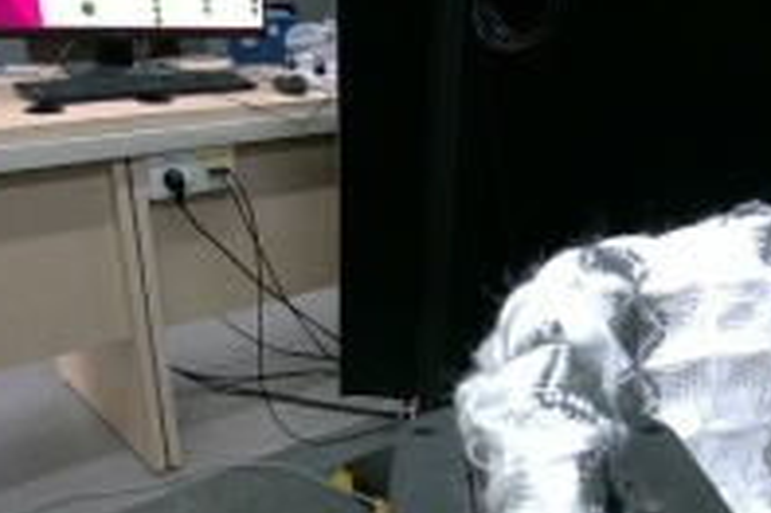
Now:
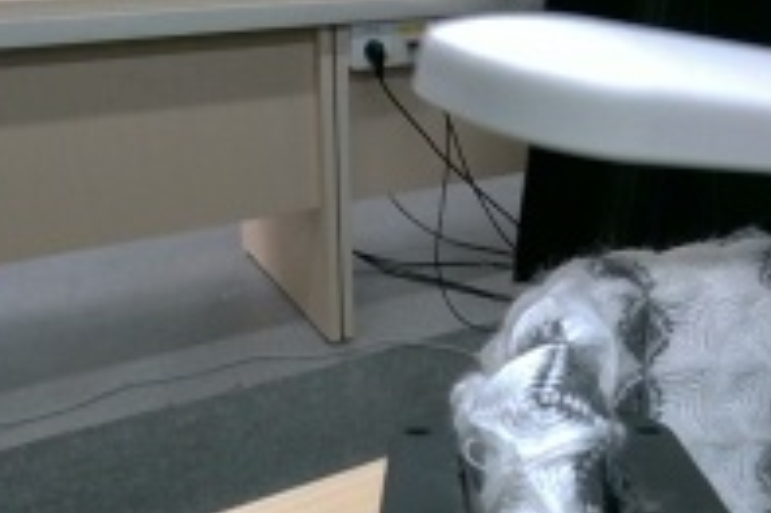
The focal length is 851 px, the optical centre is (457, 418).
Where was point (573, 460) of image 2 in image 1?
moved
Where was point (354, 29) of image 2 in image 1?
[150, 160]
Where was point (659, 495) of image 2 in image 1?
on the gripper
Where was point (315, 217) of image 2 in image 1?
[127, 346]
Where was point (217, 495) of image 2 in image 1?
out of view
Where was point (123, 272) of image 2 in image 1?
out of view
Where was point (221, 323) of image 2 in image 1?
[35, 461]
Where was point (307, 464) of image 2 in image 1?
out of view
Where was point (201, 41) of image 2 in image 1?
out of view
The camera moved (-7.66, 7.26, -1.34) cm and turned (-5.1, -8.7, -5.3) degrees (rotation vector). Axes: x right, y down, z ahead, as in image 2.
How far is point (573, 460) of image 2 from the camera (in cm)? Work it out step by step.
In image 1: it moved, so can't triangulate
Estimated depth ~ 9.3 cm
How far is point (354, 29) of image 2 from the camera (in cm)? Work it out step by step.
In image 1: (150, 160)
Lens distortion: small
Corrected for the turn = (150, 160) rotated by (5.1, 8.7, 5.3) degrees = (310, 66)
Disparity in x = 310 - 354 = -44 px
Pixels from centre = 310 - 457 = -147 px
Depth = (focal length * move right - pixels from centre * move ahead) / disparity = (851 * (-7.66) - (-147) * (-1.34)) / (-44) = (-6518.66 - 196.98) / (-44) = -6715.64 / (-44) = 152.6 cm
